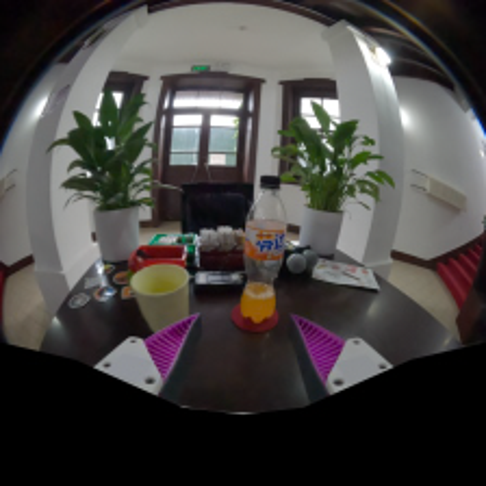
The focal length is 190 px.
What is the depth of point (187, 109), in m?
2.83
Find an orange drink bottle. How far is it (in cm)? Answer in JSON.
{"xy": [265, 228], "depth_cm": 22.9}
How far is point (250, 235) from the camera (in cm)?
23.8
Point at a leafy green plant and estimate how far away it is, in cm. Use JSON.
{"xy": [337, 185], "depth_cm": 47.0}
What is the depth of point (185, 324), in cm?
12.1
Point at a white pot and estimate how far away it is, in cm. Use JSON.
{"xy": [118, 231], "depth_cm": 37.7}
